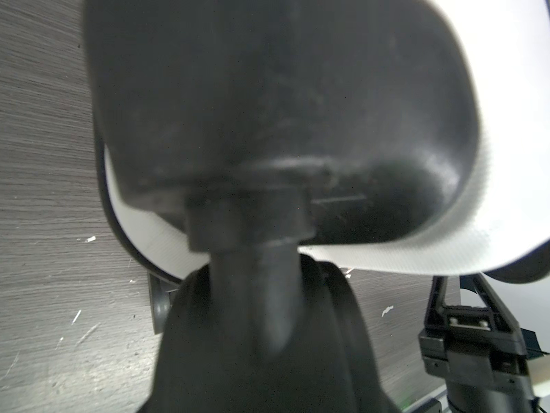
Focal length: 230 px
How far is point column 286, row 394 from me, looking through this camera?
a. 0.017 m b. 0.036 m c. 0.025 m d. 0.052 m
d
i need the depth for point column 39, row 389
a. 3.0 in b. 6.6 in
b
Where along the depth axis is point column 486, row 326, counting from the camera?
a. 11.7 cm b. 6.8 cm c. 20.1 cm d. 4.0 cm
c
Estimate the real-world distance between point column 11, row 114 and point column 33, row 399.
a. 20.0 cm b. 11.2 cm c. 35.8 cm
a
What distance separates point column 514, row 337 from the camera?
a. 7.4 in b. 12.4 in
a
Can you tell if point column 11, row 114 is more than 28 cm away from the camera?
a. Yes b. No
b
